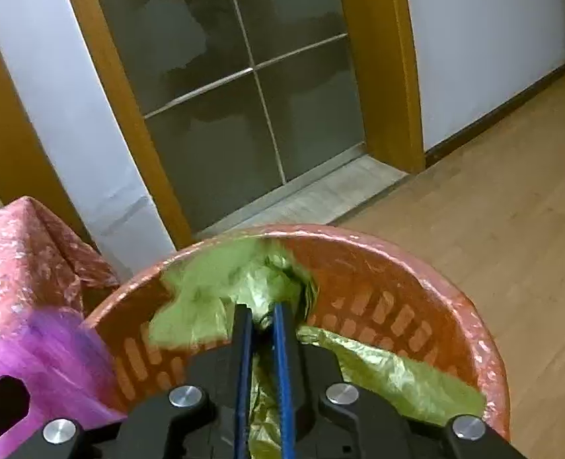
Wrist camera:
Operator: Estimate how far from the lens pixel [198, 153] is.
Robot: ~1.40 m
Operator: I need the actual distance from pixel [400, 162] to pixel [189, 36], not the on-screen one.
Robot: ~0.97 m
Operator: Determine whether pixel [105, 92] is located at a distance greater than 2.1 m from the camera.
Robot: no
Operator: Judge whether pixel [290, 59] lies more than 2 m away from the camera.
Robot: no
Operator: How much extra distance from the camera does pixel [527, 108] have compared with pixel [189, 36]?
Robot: ~0.69 m
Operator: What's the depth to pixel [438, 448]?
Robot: ~0.07 m
